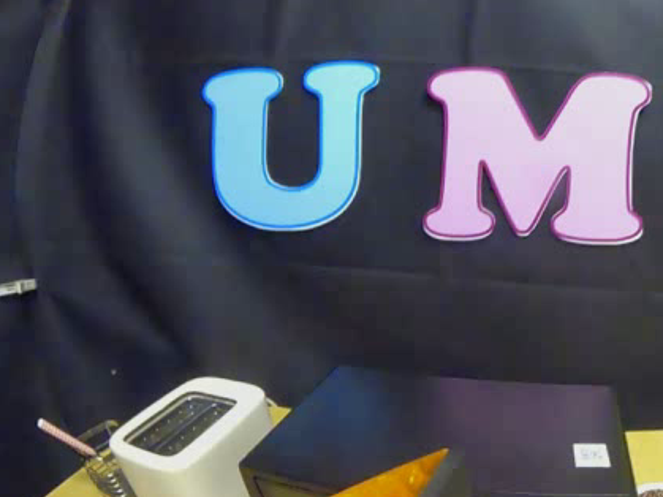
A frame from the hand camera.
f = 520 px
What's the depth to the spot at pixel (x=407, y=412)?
Roughly 48.7cm.

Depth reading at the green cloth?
I can't find the green cloth in this picture.

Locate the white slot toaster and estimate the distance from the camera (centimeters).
(x=192, y=455), 49.7cm

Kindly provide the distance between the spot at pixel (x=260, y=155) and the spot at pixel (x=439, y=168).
Just about 34.0cm.

